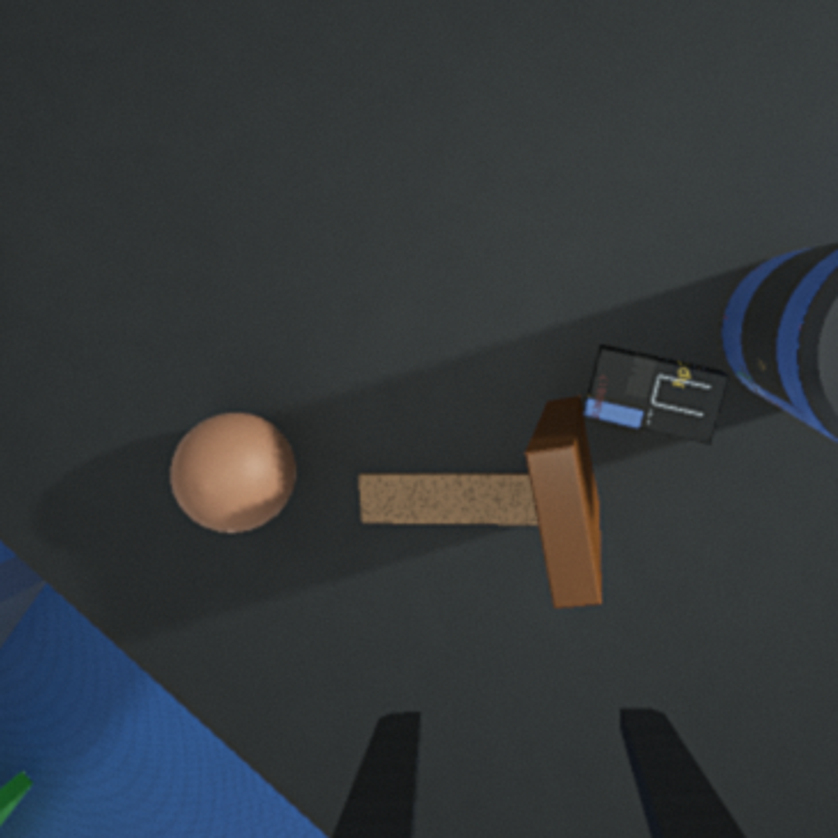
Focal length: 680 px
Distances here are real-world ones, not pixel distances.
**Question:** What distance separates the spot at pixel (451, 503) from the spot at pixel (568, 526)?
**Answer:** Around 13 cm.

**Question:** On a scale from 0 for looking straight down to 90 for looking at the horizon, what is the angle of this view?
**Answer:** Around 18°.

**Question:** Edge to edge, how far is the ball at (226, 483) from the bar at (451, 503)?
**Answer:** Around 3 cm.

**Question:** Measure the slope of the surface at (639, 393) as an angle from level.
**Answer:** Around 0°.

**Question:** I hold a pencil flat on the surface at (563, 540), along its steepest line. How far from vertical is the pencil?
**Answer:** Around 90°.

